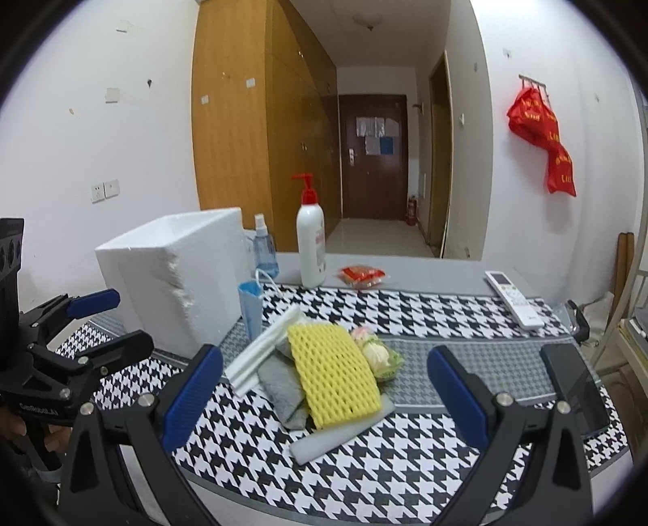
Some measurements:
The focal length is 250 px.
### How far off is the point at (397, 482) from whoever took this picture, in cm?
~14.4 cm

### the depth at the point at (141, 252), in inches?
~8.6 in

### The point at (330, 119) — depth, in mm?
~2782 mm

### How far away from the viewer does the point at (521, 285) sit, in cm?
~40.3 cm

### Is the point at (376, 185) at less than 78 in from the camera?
No

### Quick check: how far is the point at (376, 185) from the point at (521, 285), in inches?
~138.6 in

